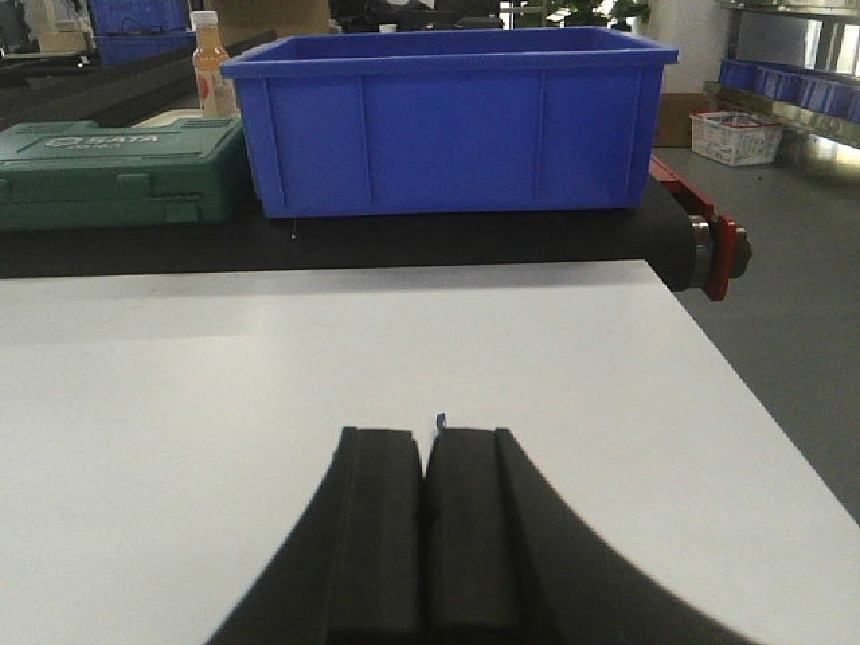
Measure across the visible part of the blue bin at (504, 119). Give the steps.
Physical size ~ 43.9 cm
Edges: (245, 127), (655, 115)
Size in the image = sqrt((655 - 245)**2 + (127 - 115)**2) = 410 px
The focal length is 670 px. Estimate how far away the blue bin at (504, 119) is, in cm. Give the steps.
Depth = focal length * physical size / size in the image = 670 * 43.9 / 410 = 71.7 cm
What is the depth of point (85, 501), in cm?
41.7
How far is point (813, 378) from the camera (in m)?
1.83
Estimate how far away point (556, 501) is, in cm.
9.4
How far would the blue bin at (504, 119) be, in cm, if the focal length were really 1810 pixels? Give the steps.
Depth = focal length * physical size / size in the image = 1810 * 43.9 / 410 = 193.8 cm
